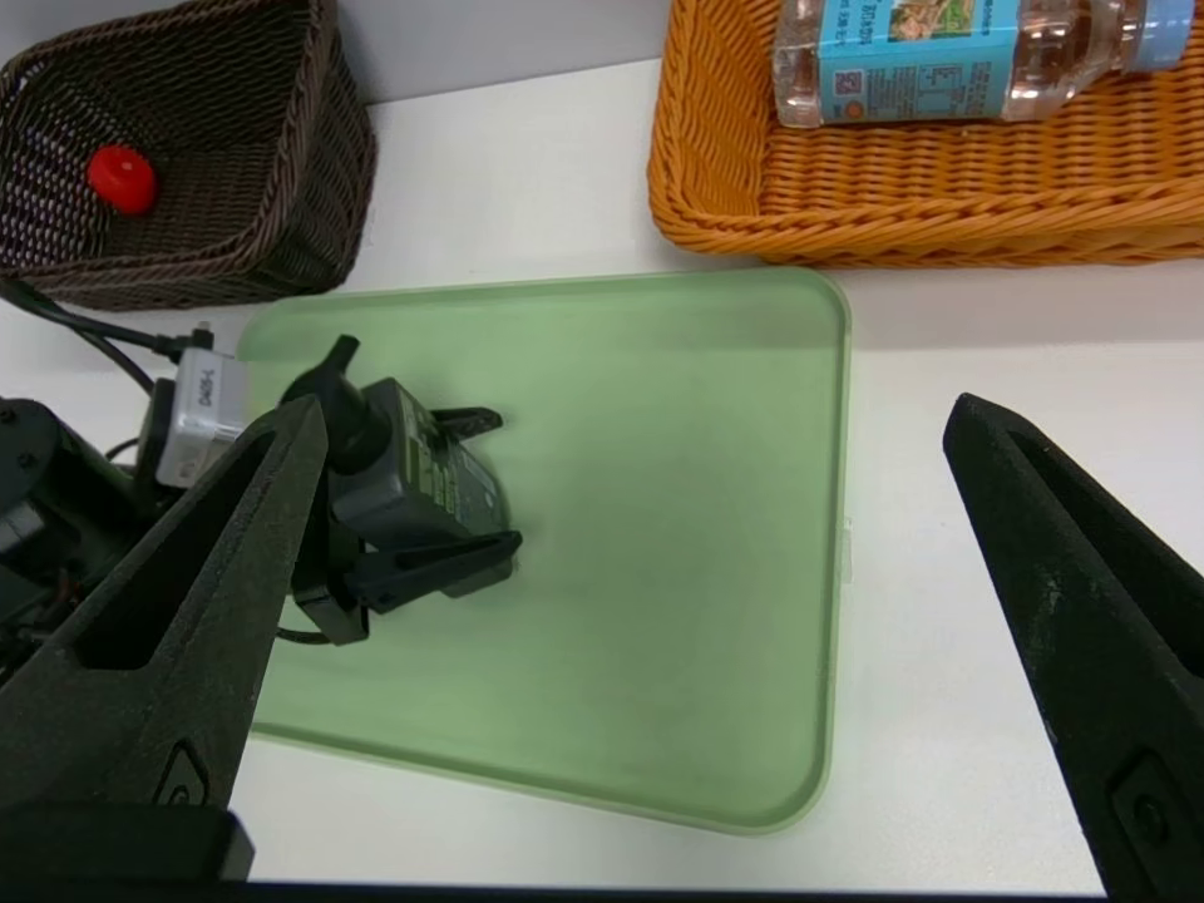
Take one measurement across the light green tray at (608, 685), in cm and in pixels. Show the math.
True size ~ 27.4 cm
Edge pixels: (544, 282), (544, 793)
Size in the image = 793 - 282 = 511 px
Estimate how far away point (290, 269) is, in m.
0.49
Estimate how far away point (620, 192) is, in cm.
48.6
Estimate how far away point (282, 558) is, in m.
0.10
